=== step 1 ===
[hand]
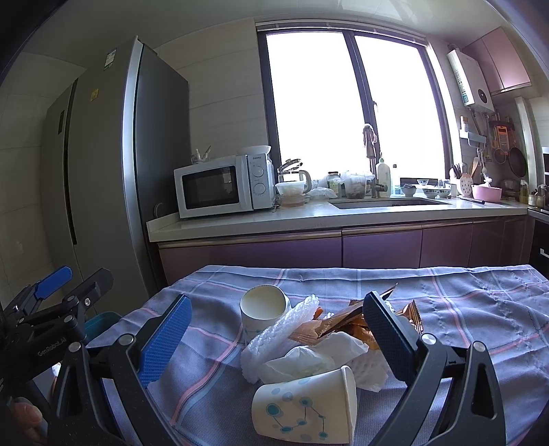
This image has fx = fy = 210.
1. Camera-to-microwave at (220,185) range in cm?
About 90.3 cm.
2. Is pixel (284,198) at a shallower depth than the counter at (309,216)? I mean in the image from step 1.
No.
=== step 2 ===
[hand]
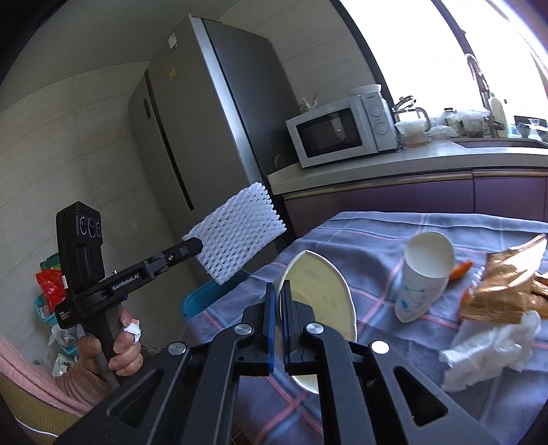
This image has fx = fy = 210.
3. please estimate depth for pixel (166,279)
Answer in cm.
About 141.8 cm.
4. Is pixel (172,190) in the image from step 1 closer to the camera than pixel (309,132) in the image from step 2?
No.
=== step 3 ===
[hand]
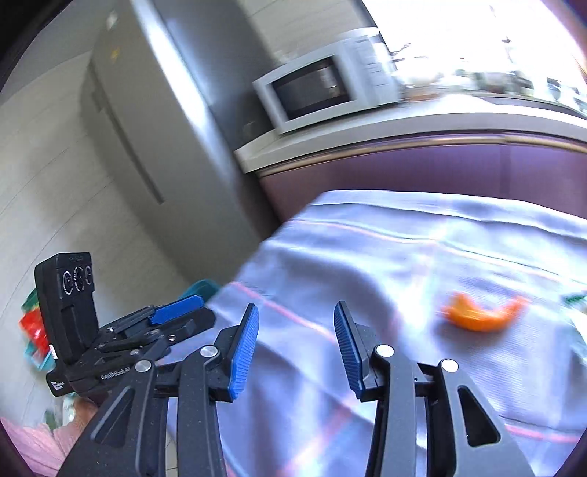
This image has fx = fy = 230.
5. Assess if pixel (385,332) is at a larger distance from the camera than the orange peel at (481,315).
Yes.
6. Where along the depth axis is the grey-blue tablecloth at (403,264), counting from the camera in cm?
About 22.1 cm.
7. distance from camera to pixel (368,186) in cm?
About 56.4 cm.
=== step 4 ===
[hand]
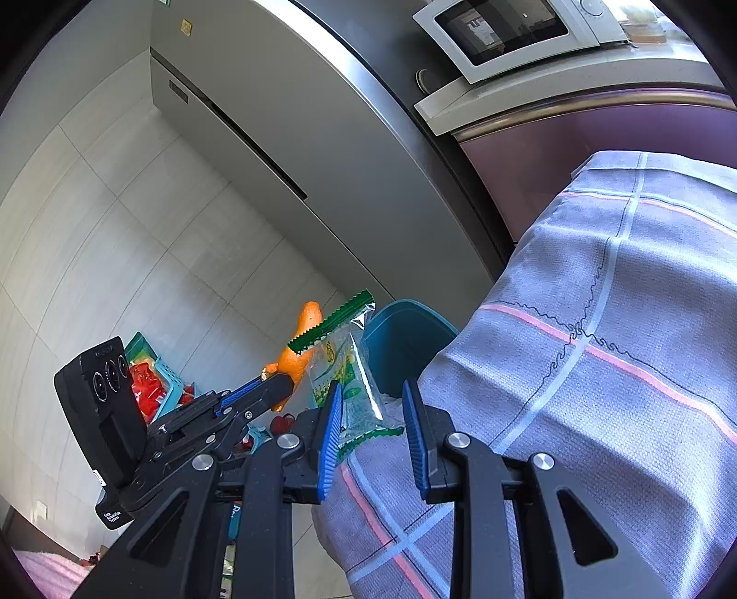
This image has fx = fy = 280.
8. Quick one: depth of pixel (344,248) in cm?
About 103.5 cm.
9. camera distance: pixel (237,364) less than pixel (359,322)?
No.
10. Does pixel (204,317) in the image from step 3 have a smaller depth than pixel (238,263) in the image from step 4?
Yes.
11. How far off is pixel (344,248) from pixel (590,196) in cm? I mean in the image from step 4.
About 92.2 cm.
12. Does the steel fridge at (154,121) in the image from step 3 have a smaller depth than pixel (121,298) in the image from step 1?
Yes.
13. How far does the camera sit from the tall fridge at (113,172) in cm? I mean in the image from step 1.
About 61.6 cm.
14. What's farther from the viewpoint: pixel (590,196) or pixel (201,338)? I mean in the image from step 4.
Pixel (201,338).
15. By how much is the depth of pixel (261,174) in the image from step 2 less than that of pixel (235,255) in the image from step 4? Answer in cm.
37.1 cm.
